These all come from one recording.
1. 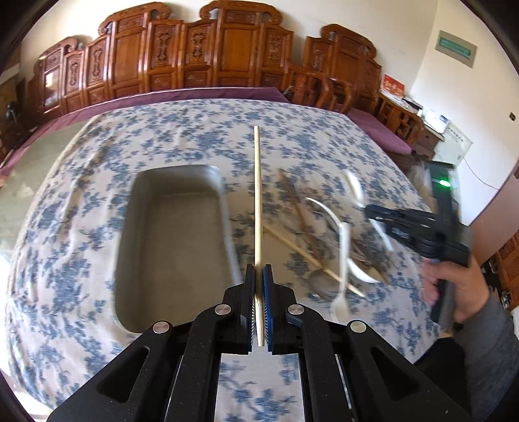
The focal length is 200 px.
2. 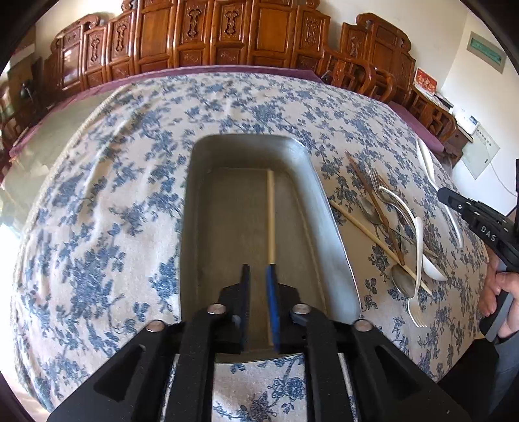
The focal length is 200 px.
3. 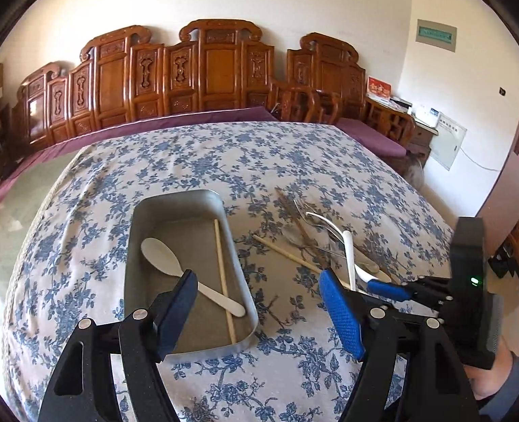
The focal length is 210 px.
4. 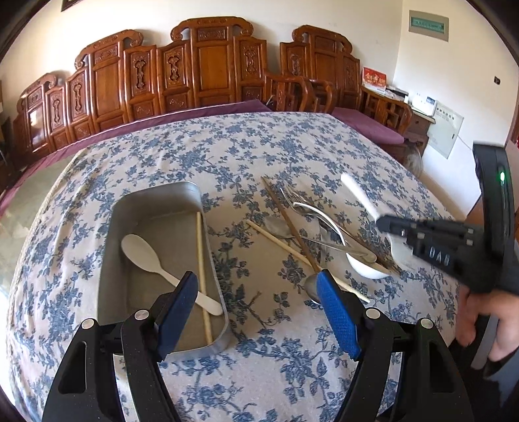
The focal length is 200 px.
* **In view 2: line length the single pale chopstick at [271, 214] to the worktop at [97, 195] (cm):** 23.3
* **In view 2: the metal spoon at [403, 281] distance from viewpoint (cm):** 19.2
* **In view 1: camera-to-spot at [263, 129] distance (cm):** 47.0
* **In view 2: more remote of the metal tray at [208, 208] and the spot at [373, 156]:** spot at [373, 156]
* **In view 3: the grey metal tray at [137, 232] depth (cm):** 23.7
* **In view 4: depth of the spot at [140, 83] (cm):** 92.7
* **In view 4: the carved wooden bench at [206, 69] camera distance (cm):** 101.9
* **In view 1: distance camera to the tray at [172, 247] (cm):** 23.6
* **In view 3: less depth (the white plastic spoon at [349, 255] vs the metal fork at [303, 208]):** white plastic spoon
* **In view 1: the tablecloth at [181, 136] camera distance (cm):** 39.7
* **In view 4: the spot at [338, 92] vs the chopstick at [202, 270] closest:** chopstick at [202, 270]
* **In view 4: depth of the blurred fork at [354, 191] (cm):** 22.7
